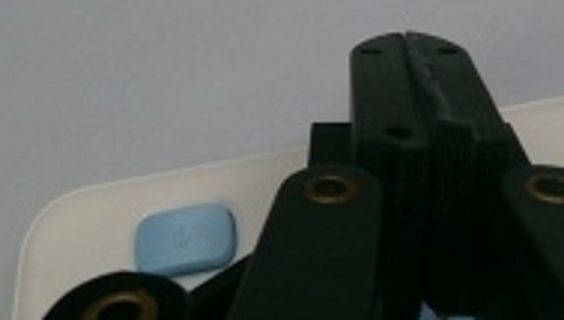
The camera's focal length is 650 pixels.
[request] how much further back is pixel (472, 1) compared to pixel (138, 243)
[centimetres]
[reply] My estimate is 4.5 cm.
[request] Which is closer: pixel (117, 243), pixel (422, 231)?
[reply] Should be pixel (422, 231).
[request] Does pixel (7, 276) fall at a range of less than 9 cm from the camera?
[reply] nope
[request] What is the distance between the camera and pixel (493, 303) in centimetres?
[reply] The depth is 8.1 cm.
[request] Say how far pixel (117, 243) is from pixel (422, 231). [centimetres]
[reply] Around 6.5 cm.
